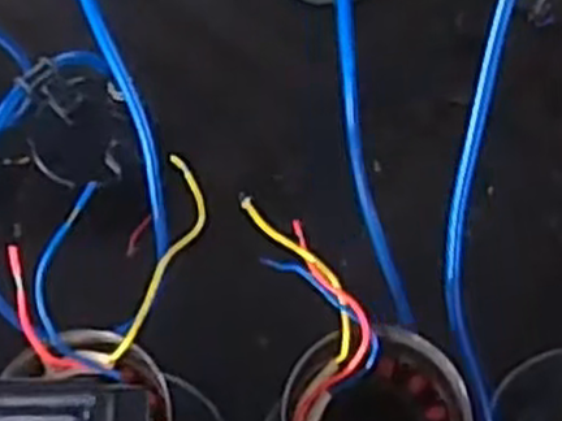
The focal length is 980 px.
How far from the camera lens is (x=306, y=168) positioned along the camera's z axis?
0.74 m

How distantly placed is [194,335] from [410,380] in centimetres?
20.0

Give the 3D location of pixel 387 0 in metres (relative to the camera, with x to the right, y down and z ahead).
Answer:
(0.089, -0.176, 0.812)

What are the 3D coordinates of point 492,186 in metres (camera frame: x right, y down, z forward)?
(0.161, -0.019, 0.752)

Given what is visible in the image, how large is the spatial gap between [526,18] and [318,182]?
0.784 feet

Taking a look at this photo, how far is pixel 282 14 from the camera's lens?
2.613 ft

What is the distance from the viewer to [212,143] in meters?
0.77

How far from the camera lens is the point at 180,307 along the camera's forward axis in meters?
0.69

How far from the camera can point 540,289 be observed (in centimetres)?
72.8

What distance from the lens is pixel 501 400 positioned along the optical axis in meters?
0.64

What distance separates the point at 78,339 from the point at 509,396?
28.7cm

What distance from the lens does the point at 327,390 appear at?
20.27 inches

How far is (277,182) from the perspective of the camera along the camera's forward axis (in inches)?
29.11

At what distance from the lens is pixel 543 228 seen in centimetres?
73.1

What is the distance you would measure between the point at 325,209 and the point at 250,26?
18.2 centimetres

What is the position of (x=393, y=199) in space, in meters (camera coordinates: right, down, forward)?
(0.082, -0.009, 0.723)
